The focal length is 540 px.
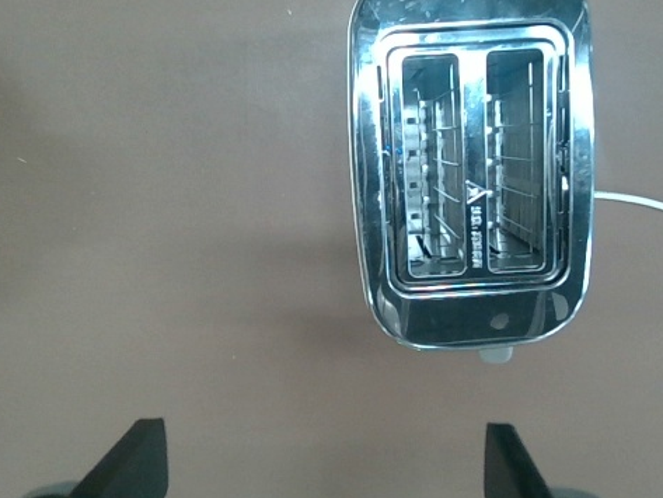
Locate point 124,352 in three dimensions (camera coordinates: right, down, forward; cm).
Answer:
(-21.2, 10.6, 57.3)

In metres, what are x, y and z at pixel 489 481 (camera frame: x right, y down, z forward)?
(0.041, 0.060, 0.139)

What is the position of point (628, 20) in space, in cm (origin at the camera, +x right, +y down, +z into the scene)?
(27.7, -21.3, 48.0)

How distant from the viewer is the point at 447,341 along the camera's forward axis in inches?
14.17

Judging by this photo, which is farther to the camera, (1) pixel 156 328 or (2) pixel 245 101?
(1) pixel 156 328

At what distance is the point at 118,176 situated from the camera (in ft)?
1.761

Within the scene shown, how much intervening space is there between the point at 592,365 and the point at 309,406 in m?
0.298

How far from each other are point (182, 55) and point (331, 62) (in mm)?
139

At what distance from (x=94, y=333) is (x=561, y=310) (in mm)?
453

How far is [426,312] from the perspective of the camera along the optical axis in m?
0.355

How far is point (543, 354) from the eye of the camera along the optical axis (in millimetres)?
549

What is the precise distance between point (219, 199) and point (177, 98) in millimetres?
102

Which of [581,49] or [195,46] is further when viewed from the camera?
[195,46]

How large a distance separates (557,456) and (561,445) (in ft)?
0.045

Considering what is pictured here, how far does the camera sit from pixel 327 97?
51.1 cm

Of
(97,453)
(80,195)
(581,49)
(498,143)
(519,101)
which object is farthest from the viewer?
(97,453)

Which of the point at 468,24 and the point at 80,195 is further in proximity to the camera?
the point at 80,195

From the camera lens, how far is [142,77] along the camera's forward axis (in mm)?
517

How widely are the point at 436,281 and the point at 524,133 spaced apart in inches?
4.84

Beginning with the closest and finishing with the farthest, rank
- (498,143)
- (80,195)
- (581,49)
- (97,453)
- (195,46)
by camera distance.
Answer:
(581,49) → (498,143) → (195,46) → (80,195) → (97,453)

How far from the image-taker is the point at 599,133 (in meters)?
0.502

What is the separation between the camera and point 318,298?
55.0 cm

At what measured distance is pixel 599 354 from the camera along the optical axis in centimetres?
54.6
